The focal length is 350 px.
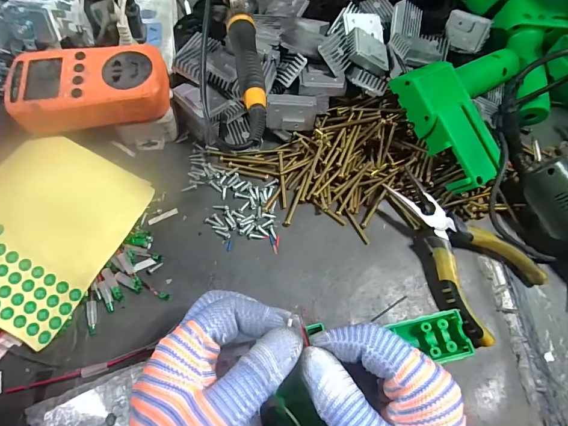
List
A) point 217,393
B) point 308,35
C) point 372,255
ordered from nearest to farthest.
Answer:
point 217,393 < point 372,255 < point 308,35

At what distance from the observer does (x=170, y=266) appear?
0.976 ft

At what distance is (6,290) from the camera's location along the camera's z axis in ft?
0.87

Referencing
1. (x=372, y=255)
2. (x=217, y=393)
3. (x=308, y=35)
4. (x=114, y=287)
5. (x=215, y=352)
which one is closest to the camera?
(x=217, y=393)

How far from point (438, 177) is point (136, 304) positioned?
0.961ft

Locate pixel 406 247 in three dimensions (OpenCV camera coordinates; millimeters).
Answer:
(112, 32, 321)

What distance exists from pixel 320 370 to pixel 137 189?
0.22 m

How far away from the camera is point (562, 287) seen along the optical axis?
0.32m

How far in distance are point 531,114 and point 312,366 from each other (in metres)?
0.35

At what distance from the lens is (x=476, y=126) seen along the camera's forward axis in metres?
0.31

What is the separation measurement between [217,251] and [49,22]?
0.811ft

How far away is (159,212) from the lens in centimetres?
31.5

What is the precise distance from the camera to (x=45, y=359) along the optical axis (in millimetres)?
262

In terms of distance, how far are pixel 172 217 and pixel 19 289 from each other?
130 mm

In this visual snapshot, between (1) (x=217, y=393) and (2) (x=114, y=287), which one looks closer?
(1) (x=217, y=393)

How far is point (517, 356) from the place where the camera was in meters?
0.29

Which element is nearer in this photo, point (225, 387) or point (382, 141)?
point (225, 387)

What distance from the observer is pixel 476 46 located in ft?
1.27

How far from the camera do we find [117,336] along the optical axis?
27.4 cm

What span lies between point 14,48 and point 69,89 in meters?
0.09

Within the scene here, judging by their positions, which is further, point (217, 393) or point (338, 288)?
point (338, 288)

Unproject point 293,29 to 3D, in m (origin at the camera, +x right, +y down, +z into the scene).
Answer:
(0.010, -0.191, 0.362)

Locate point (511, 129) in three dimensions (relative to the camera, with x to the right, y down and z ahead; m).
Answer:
(0.203, -0.075, 0.318)
